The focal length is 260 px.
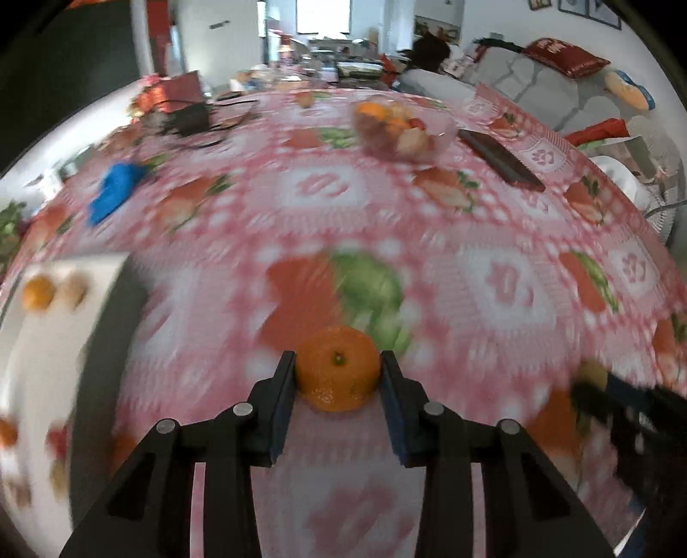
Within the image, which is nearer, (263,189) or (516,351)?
(516,351)

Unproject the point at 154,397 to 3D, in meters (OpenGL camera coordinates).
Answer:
(-0.100, -0.057, -0.111)

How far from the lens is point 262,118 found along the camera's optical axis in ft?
1.13

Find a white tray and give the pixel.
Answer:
[47, 344]

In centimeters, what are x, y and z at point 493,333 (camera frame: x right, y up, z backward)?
(9.5, -2.4, -13.8)

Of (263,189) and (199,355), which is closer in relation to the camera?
(199,355)

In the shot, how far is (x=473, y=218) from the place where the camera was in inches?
7.96

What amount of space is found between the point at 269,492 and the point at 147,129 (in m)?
0.62

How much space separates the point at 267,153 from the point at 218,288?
0.19 m

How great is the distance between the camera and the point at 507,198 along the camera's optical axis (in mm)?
231

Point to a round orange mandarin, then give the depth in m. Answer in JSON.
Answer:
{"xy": [338, 372], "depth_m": 0.098}

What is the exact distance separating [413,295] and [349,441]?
0.297ft

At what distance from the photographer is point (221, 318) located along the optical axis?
0.14 meters

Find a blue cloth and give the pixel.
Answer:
(114,191)

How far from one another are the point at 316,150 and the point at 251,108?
26.1cm

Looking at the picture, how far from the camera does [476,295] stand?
15.4 centimetres

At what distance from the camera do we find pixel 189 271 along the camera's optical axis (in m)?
0.16

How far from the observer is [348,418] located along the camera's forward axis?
0.11 meters

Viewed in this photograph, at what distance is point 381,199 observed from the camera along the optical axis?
0.688ft

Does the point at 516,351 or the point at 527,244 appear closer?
the point at 516,351
